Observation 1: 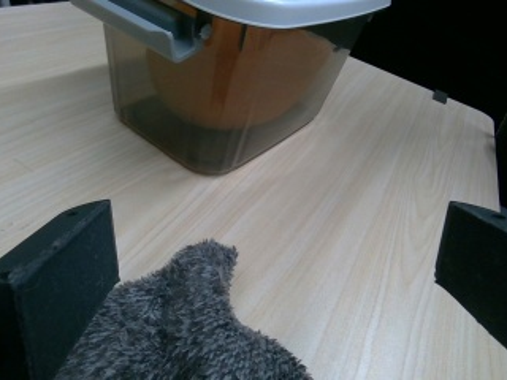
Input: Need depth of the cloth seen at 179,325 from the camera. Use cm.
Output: 13.7 centimeters
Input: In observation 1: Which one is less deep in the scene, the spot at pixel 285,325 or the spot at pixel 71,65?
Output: the spot at pixel 285,325
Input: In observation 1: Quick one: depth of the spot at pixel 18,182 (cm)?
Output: 21.9 centimeters
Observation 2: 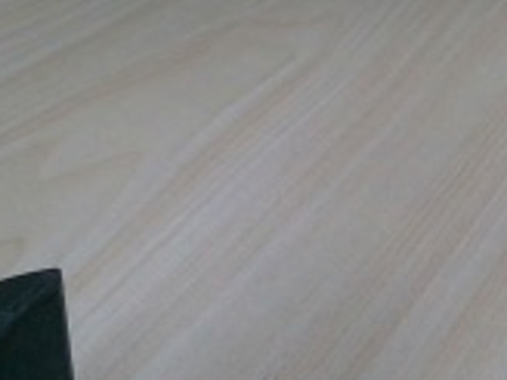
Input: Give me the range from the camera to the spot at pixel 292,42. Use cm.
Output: 24.3 centimeters
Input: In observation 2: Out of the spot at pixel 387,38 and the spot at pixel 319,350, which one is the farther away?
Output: the spot at pixel 387,38
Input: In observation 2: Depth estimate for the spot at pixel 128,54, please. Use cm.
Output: 23.3 centimeters
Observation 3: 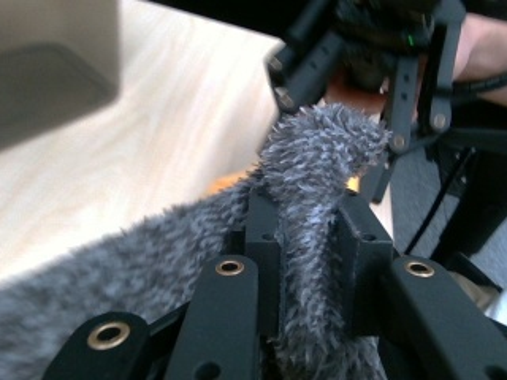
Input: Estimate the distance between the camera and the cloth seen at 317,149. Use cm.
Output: 10.8 centimeters
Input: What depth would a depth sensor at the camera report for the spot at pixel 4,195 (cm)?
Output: 25.0 centimeters
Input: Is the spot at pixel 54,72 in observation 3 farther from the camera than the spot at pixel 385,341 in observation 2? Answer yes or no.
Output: yes
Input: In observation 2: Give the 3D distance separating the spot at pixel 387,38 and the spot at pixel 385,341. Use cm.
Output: 13.3 centimeters
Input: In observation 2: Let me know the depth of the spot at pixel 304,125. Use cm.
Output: 21.1 centimeters
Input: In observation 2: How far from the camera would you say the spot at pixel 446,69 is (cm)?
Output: 23.7 centimeters
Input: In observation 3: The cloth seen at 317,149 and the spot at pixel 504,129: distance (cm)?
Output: 30.8 centimeters
